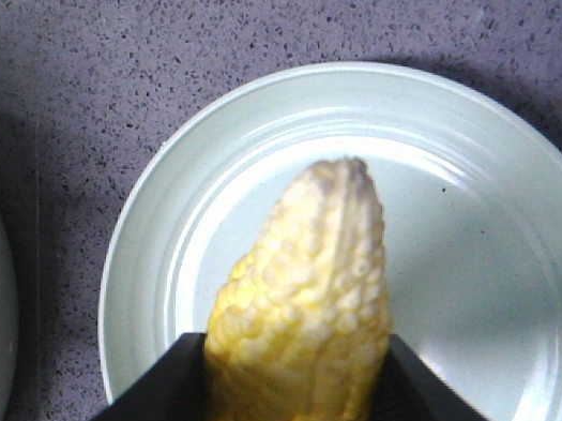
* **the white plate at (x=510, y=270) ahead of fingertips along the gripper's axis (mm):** 61
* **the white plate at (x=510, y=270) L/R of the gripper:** right
